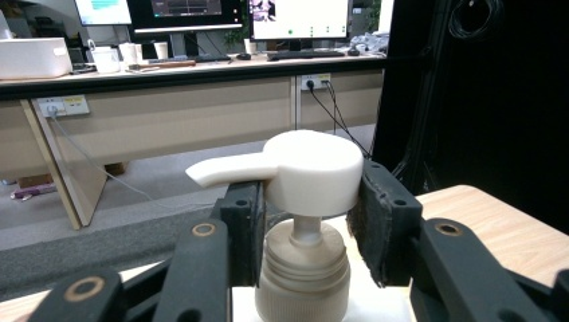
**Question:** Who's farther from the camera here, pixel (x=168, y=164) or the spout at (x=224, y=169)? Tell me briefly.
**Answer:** Pixel (x=168, y=164) lies farther out.

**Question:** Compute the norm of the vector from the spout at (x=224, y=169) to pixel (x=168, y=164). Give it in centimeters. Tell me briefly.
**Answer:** Straight line: 220 cm.

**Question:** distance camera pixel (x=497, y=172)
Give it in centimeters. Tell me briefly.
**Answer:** Estimated at 114 cm.

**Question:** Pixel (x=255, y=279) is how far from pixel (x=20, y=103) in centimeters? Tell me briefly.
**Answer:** Around 155 cm.

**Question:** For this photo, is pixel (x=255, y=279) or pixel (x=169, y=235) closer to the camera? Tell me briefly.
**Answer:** Pixel (x=255, y=279).

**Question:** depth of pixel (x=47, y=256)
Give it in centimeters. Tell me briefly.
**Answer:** Roughly 130 cm.

